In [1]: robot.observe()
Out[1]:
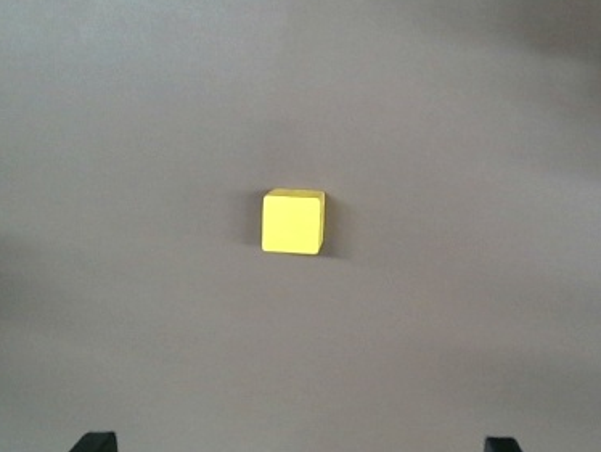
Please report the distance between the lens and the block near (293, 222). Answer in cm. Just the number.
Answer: 53.9
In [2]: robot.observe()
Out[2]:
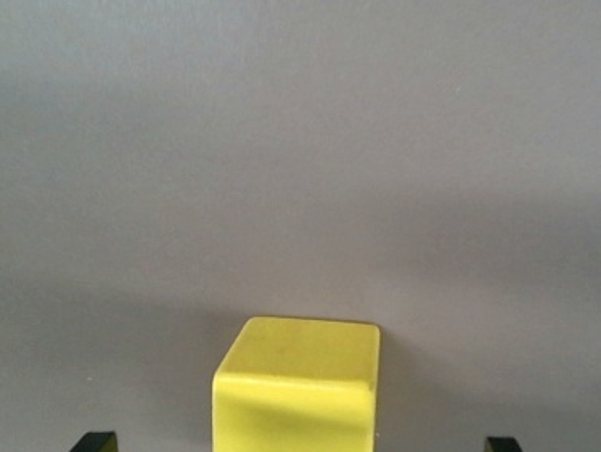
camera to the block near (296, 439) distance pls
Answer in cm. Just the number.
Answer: 19.0
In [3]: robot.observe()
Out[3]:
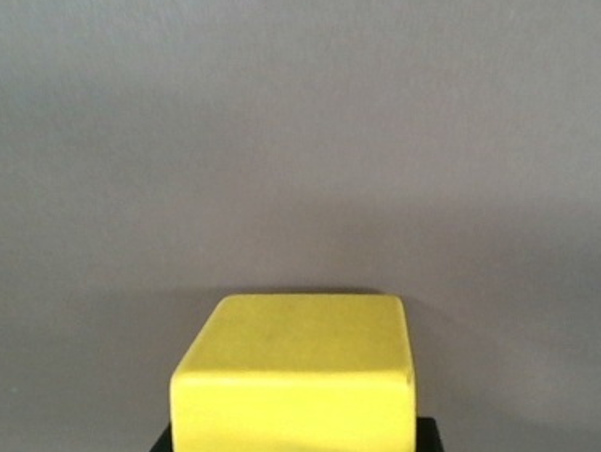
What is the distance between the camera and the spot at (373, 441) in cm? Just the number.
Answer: 12.8
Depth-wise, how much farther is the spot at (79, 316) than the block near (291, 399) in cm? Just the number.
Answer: 6.1
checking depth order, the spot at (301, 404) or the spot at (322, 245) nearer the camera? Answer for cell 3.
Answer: spot at (301, 404)
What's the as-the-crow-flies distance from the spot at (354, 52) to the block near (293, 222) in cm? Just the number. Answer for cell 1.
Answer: 16.3
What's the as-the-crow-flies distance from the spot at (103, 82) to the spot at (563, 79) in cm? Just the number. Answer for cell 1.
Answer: 41.9
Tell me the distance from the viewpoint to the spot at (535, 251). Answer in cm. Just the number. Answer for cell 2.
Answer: 21.7
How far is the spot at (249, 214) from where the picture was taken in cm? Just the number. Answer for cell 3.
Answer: 17.6
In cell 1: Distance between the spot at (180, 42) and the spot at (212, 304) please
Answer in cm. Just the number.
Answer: 24.9
